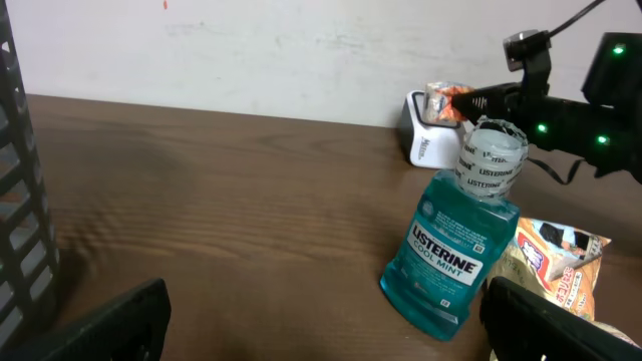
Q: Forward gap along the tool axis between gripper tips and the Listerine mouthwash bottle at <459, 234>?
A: About 11.3 centimeters
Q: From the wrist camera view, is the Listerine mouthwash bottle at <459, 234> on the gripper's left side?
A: No
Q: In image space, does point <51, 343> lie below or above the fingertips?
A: Below
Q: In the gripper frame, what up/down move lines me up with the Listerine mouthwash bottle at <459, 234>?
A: Down by 5.8 centimeters
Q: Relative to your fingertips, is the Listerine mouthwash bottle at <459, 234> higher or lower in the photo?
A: Higher
